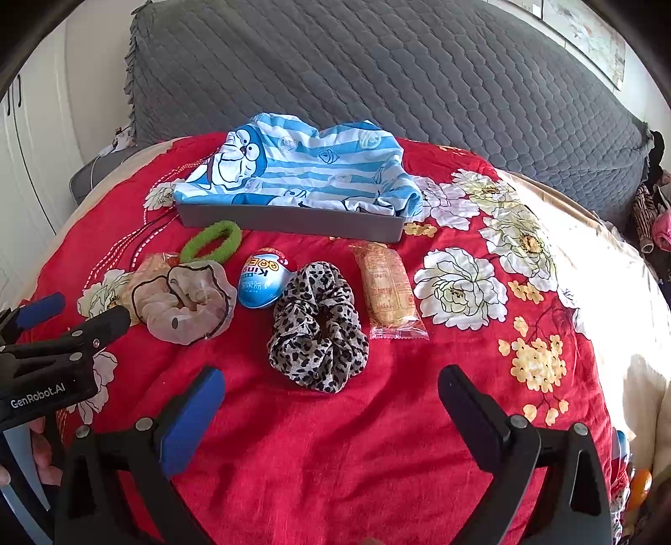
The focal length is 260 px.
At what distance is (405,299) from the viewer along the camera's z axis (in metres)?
0.21

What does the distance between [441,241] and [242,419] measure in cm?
27.3

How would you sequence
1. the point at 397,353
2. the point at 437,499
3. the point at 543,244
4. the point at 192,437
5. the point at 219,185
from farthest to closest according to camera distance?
the point at 219,185 > the point at 543,244 > the point at 397,353 > the point at 437,499 > the point at 192,437

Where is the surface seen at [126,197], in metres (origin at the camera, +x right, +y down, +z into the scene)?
(-0.385, -0.179, 0.341)

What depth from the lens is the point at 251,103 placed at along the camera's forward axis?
21.58 inches

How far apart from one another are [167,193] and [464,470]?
0.53m

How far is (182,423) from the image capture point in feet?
0.22

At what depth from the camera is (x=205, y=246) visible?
0.944ft

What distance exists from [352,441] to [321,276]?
13.3 centimetres

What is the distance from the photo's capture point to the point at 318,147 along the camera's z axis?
15.57 inches

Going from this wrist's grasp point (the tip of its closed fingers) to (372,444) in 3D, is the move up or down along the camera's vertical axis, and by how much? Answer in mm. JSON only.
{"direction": "down", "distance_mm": 70}

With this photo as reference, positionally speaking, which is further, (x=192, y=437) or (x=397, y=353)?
(x=397, y=353)

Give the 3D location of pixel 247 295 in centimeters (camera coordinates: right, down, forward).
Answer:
(-7.4, 0.2, 21.3)

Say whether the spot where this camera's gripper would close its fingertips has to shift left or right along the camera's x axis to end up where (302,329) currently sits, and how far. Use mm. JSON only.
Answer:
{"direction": "left", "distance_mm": 22}

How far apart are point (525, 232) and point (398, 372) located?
0.992ft

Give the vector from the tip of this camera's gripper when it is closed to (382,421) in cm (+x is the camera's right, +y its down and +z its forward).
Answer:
(3.5, 5.6, 3.9)

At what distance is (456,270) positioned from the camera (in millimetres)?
258

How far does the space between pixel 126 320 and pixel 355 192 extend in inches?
12.91

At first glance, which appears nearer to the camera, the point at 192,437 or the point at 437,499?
the point at 192,437

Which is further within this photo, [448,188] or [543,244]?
[448,188]

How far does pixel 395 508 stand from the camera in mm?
127

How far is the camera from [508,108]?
0.47 metres

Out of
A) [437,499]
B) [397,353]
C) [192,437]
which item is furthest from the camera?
[397,353]

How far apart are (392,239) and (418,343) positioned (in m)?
0.13

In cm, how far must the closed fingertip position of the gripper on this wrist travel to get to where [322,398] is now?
5.8

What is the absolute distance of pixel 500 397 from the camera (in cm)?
16.7

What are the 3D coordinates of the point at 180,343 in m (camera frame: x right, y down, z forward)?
(-0.130, 0.043, 0.188)
